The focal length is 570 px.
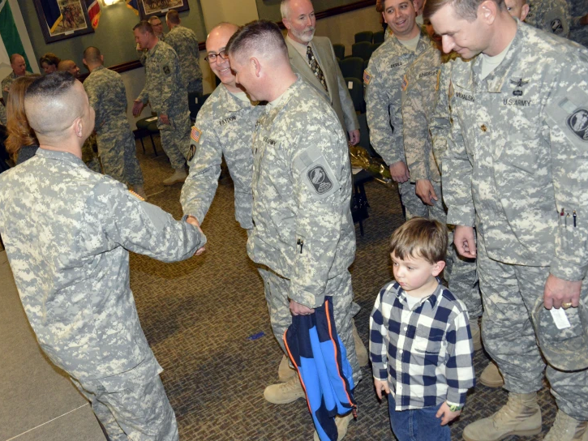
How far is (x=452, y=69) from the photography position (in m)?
2.23

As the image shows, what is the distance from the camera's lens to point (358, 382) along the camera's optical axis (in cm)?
281

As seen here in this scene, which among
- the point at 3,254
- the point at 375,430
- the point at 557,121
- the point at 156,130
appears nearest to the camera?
the point at 557,121

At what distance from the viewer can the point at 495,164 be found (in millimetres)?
2043

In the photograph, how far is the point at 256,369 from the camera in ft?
10.7

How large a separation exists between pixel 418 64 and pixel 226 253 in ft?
7.53

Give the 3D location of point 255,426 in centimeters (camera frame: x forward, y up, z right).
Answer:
(284, -103, -20)

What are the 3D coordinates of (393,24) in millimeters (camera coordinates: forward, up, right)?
(3496, 1206, 614)

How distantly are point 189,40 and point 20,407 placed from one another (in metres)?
6.57

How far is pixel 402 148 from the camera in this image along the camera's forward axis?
368cm

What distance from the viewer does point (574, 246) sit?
1.89 meters

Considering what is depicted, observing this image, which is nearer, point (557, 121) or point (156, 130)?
point (557, 121)

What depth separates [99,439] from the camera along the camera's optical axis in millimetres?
2264

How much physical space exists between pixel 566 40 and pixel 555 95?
23 cm

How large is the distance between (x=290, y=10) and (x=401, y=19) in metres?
0.73

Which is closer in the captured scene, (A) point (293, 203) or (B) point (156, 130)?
(A) point (293, 203)

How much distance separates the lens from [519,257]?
83.6 inches

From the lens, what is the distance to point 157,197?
6.48 metres

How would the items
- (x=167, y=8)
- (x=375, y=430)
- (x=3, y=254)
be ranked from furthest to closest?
(x=167, y=8) → (x=3, y=254) → (x=375, y=430)

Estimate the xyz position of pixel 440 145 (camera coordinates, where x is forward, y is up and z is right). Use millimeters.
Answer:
(2803, 370, 724)

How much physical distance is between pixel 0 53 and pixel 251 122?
757 centimetres

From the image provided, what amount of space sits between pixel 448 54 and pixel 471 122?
466 millimetres

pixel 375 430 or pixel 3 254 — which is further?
pixel 3 254
